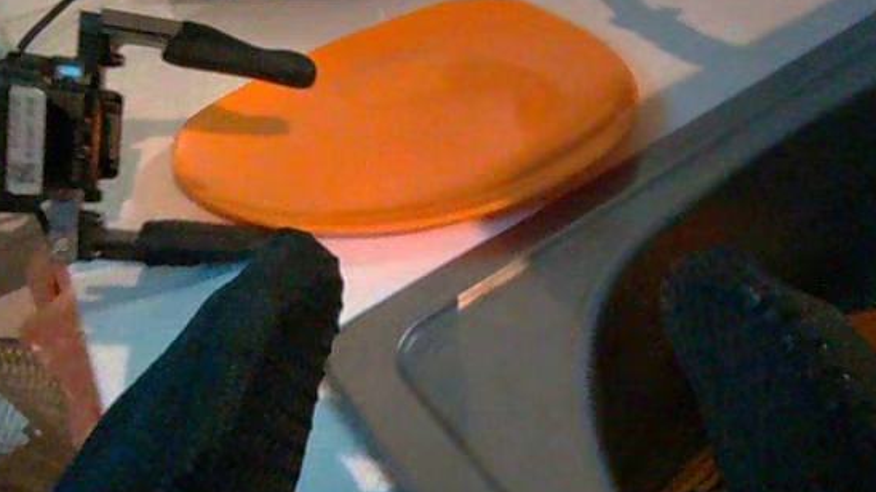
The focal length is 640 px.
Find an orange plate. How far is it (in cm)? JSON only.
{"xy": [462, 109], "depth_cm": 32.5}
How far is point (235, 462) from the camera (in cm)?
6.4
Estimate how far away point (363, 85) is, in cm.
37.0
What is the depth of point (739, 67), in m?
0.334
